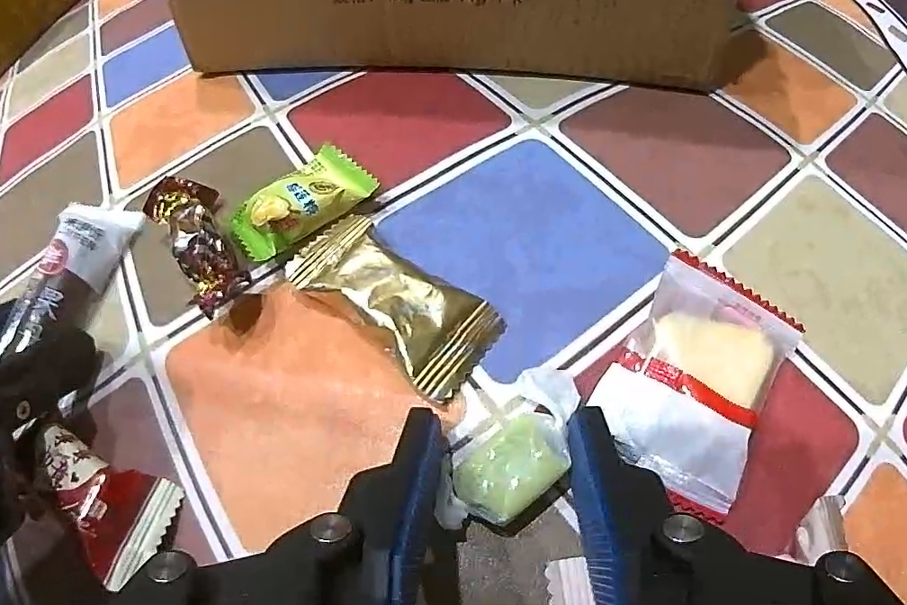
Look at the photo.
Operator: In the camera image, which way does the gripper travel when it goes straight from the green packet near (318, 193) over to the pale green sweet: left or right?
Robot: right
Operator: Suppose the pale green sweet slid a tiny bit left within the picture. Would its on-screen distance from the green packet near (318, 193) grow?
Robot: no
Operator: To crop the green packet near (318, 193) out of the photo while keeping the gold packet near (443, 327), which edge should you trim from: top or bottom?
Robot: top
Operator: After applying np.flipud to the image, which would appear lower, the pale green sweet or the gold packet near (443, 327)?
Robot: the gold packet
